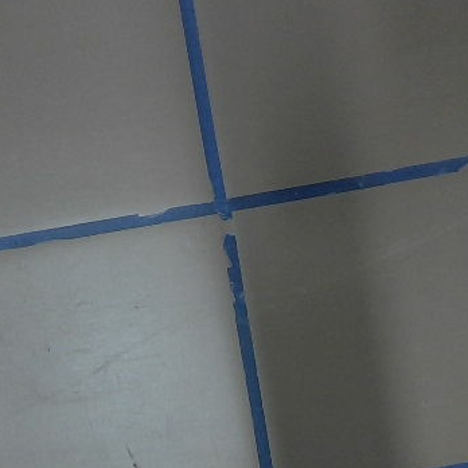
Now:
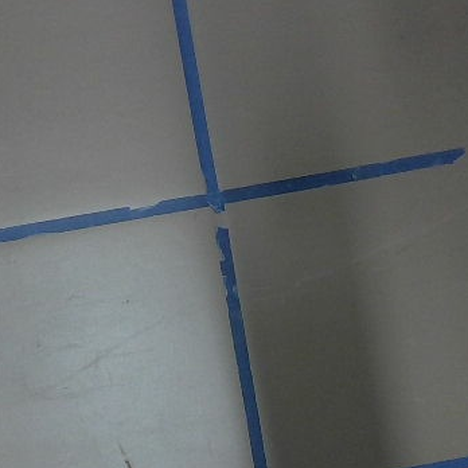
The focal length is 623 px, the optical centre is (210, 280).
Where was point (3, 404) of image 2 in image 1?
[13, 407]
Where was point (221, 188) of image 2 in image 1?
[228, 196]
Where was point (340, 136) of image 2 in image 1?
[347, 145]
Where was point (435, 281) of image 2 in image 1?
[440, 288]
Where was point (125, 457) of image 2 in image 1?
[133, 461]
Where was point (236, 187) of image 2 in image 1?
[243, 195]
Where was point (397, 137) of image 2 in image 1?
[403, 146]
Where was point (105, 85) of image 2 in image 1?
[115, 94]
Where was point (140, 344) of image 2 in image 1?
[148, 350]
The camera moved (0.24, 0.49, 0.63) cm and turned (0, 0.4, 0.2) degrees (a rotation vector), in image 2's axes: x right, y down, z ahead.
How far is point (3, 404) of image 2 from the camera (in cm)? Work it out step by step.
Same point in image 1: (13, 407)
Lens distortion: small
Corrected for the turn = (13, 407) rotated by (0, -0.4, -0.2) degrees = (9, 408)
Parallax in x = 9 - 3 = 6 px, too small to triangulate
Depth: about 48.2 cm
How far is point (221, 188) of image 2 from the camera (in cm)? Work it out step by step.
Same point in image 1: (228, 196)
Lens distortion: small
Corrected for the turn = (228, 196) rotated by (0, -0.4, -0.2) degrees = (223, 196)
Parallax in y = 196 - 188 = 8 px, too small to triangulate
Depth: about 45.7 cm
